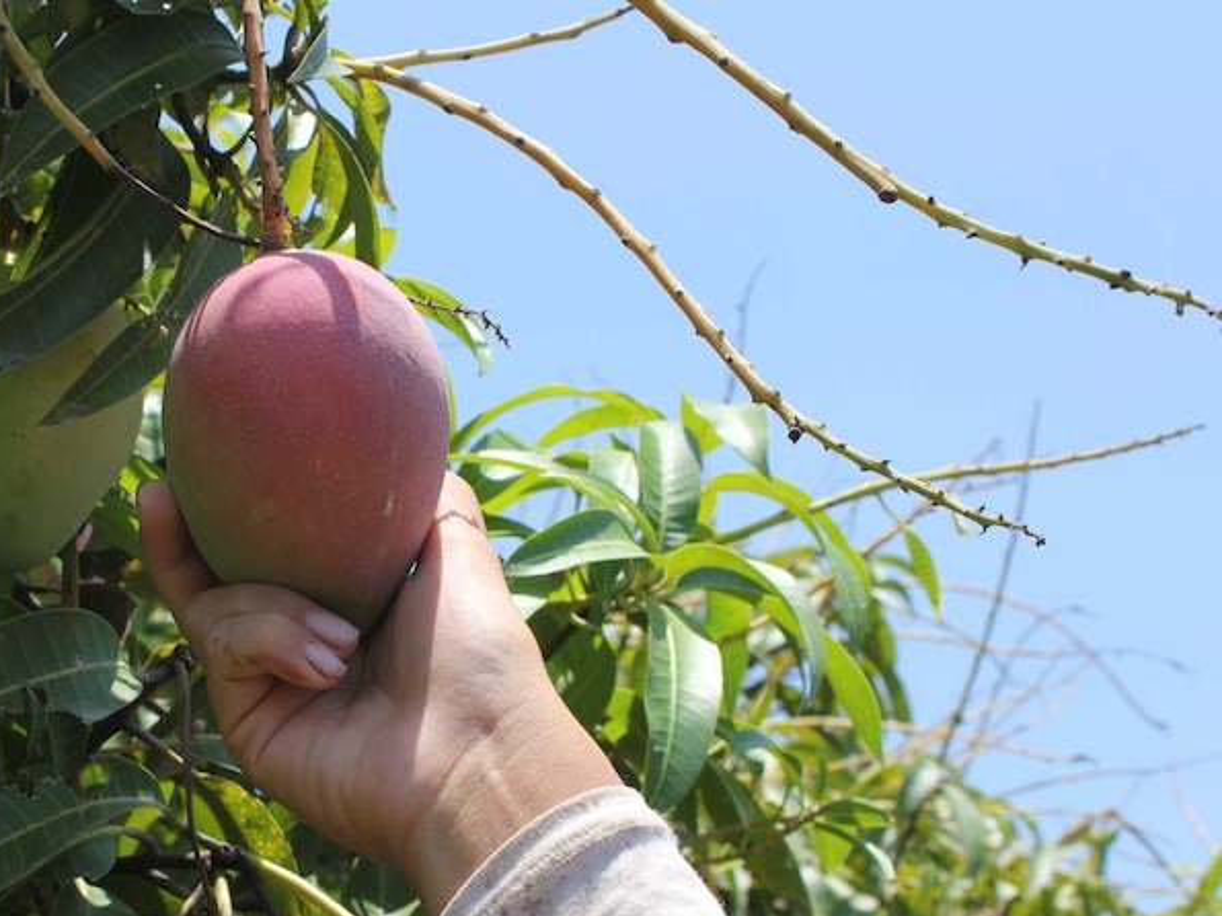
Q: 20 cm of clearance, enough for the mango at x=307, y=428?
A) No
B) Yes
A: B)
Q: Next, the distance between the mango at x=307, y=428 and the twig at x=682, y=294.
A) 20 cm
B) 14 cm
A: B)
